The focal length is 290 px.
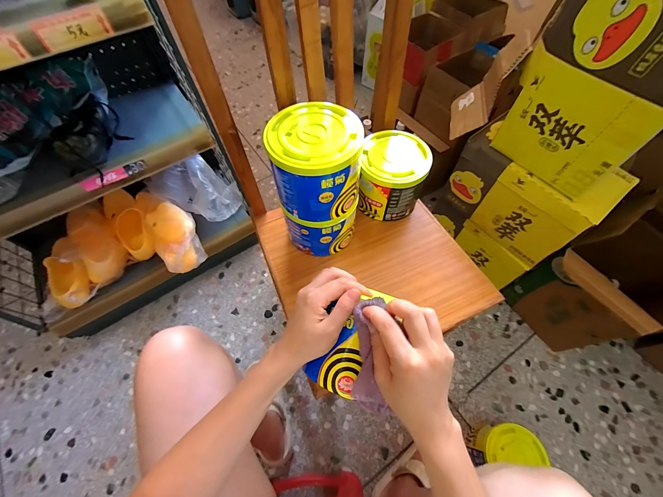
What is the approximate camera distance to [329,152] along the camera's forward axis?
375 mm

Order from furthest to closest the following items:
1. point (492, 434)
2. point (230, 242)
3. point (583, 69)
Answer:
point (230, 242) → point (492, 434) → point (583, 69)

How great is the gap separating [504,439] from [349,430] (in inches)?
14.58

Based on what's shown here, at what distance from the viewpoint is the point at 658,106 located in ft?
1.390

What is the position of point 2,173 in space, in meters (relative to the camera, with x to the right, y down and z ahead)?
(-0.655, -0.149, 0.575)

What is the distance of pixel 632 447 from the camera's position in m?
0.767

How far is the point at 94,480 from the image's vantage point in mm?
725

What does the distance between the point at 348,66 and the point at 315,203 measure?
0.729 ft

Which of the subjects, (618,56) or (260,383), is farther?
(618,56)

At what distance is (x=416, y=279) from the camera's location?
53.6 centimetres

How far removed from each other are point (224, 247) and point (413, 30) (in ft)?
3.326

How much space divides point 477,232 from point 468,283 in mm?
382

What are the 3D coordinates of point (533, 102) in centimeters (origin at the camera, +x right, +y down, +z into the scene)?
(38.5, -27.9, 55.0)

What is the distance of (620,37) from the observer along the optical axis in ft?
1.363

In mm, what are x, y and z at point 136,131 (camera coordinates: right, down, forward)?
(-458, -276, 678)

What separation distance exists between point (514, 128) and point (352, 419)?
0.812m

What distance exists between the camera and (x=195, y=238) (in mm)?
827

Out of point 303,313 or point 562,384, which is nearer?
point 303,313

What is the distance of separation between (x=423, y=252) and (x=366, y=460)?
580 millimetres

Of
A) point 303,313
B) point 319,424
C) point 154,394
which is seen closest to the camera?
point 303,313

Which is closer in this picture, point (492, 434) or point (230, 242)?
point (492, 434)

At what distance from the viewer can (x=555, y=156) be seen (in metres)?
0.566

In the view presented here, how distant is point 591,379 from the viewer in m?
0.834
